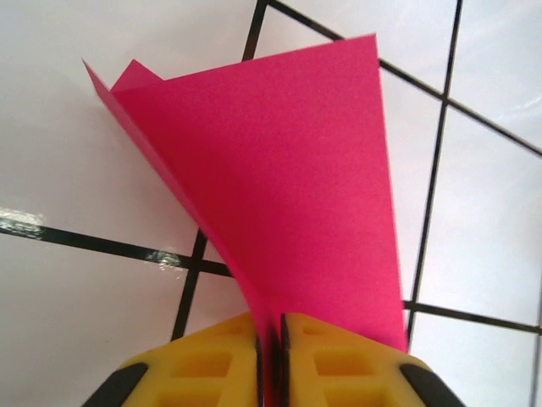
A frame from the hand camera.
Need to know how much deeper the paper plane seen at (279, 187) is than pixel (349, 335). Use cm. Tell me briefly. Close to 3.5 centimetres.
Is the camera closer to pixel (306, 244) than to pixel (345, 374)? no
Nearer to camera: pixel (96, 136), or pixel (493, 264)? Answer in a sentence. Pixel (96, 136) is nearer.
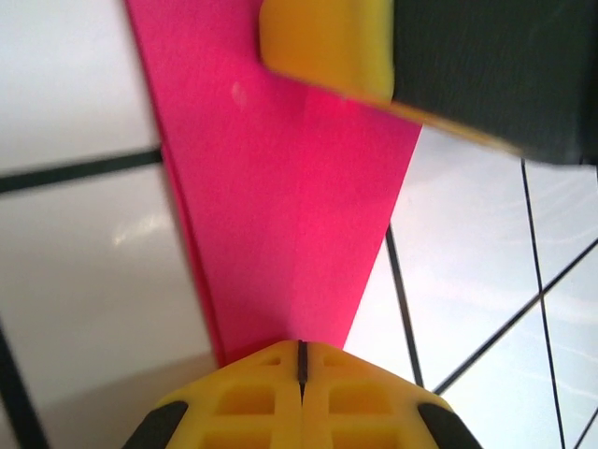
Need to know how much deeper pixel (565, 300) is than the paper seen at (280, 206). Use cm. Tell me briefly. Close to 10.7 centimetres.
Is the camera closer to pixel (391, 267) than to pixel (265, 81)? no
Nearer to camera: pixel (270, 296), or pixel (42, 126)? Answer in a sentence. Pixel (42, 126) is nearer.
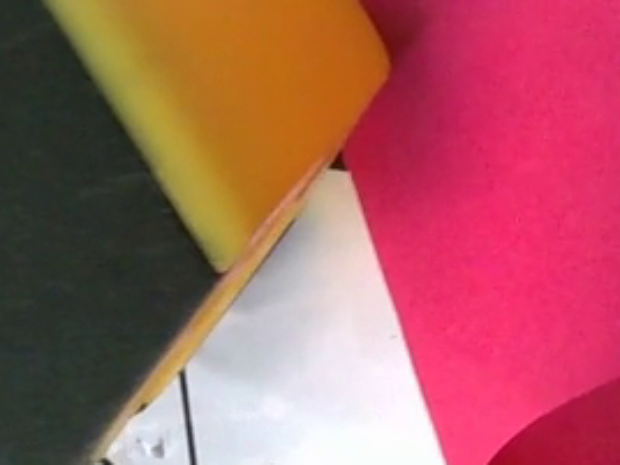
Need to know how much deeper pixel (246, 440) is than pixel (17, 401). Use cm. Tell me briefly. Close to 9.7 centimetres.
Is the camera closer to pixel (345, 371) than to pixel (318, 91)? no
Nearer to camera: pixel (10, 438), or pixel (246, 394)? Answer in a sentence. Pixel (10, 438) is nearer.
